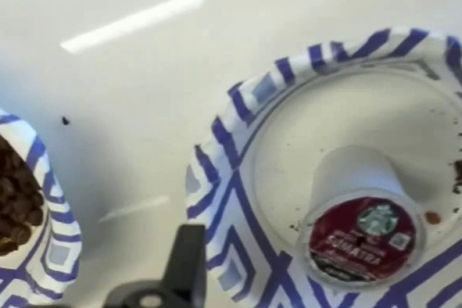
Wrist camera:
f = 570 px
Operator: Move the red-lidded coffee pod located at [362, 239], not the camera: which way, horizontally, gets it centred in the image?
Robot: left
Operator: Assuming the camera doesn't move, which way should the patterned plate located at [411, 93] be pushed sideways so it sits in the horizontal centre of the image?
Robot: left
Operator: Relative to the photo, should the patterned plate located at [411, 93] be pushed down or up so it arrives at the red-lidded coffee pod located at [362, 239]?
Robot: down
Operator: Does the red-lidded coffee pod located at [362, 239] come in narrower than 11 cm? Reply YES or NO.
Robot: YES
